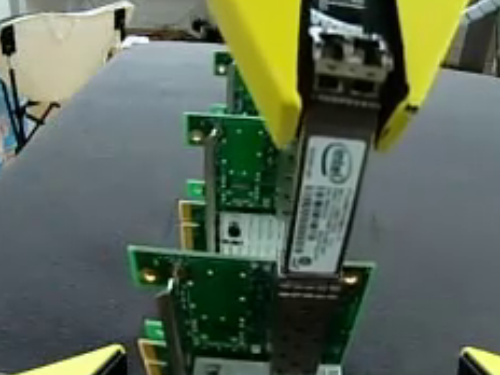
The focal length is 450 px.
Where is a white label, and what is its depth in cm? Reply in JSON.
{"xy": [335, 162], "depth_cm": 9.2}
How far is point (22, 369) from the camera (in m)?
0.221
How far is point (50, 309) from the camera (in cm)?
26.1
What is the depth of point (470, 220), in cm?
38.0
